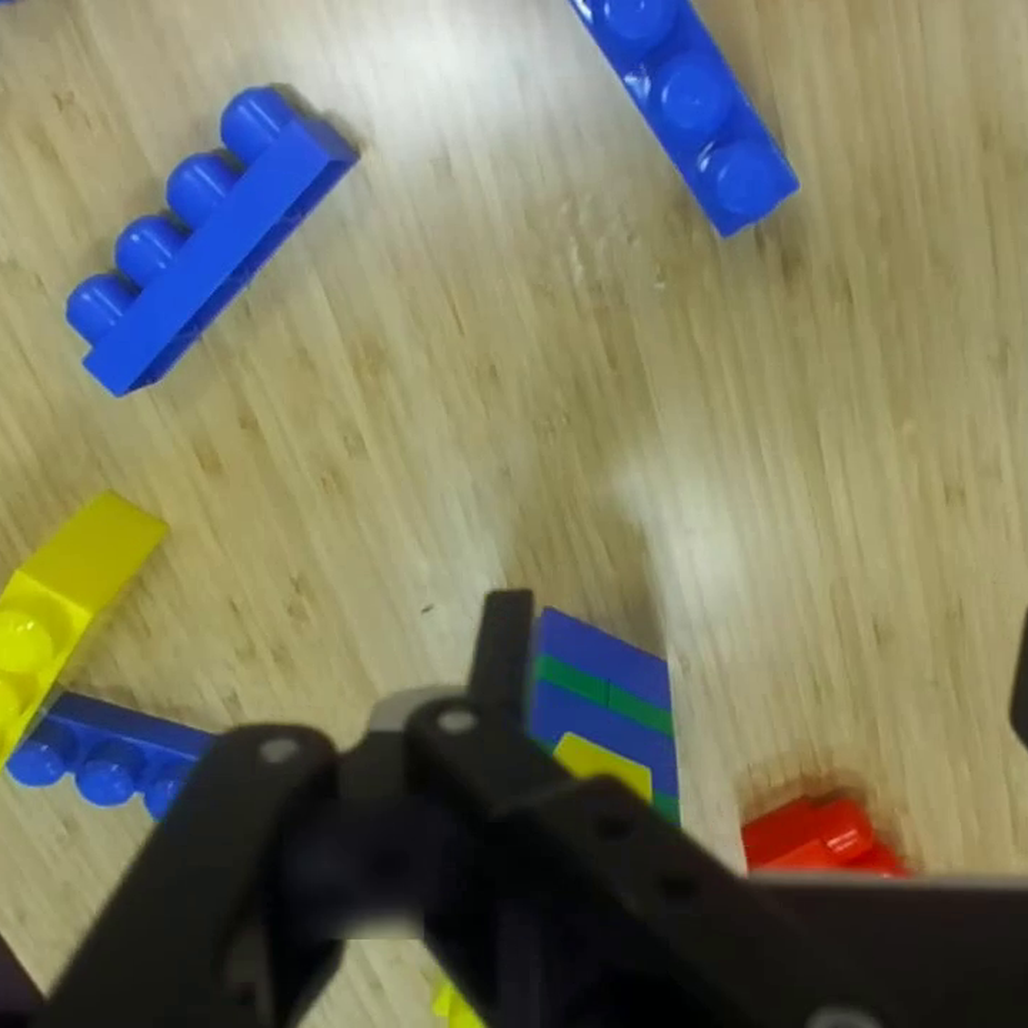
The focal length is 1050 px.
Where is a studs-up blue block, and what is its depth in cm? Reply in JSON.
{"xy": [124, 751], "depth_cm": 47.9}
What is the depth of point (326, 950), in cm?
11.5
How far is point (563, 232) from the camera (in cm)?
39.8
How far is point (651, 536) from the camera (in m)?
0.452
